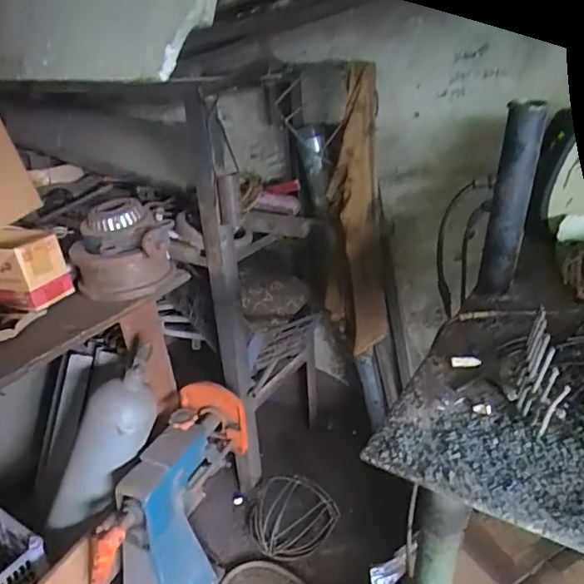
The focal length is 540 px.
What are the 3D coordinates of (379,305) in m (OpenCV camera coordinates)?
(0.232, 0.036, 1.418)

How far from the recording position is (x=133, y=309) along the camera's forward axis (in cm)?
120.4

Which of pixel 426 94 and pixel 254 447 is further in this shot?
pixel 254 447

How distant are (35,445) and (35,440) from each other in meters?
0.016

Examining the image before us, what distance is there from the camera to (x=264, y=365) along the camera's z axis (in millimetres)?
1555

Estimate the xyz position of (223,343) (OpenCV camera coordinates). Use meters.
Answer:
(-0.178, 0.132, 1.391)

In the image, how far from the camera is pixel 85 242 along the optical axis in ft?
3.897

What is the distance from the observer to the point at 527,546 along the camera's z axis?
1.098 m

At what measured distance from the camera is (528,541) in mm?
1107

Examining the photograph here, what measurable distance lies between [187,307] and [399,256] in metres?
0.641

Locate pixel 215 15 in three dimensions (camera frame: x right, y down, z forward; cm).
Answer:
(-16.2, -59.0, 114.7)

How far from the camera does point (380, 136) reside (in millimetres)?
1352

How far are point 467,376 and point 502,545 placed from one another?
25.48 inches

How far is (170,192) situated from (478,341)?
1078mm

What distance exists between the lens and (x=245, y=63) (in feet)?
4.128

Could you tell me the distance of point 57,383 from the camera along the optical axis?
148.8 cm

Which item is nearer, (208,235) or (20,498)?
(208,235)

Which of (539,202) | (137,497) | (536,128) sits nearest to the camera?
(536,128)

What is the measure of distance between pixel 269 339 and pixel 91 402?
0.507 meters

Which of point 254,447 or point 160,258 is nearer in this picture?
point 160,258

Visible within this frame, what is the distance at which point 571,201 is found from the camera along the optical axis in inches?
37.90

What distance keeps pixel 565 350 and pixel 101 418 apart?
951mm

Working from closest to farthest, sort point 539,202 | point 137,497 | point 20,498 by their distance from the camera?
point 539,202
point 137,497
point 20,498
